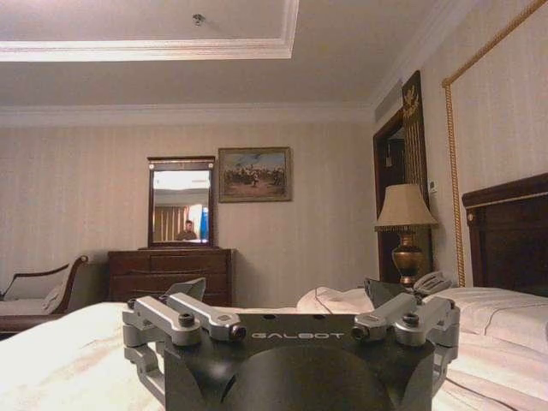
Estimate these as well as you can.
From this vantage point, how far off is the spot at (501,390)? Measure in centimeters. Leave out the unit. 45.7
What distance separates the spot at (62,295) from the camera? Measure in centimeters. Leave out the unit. 276.6
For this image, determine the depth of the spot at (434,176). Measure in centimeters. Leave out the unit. 236.2
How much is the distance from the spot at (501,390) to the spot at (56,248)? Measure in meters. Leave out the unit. 3.945
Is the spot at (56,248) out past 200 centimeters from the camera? yes
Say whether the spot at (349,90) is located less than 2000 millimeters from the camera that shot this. no
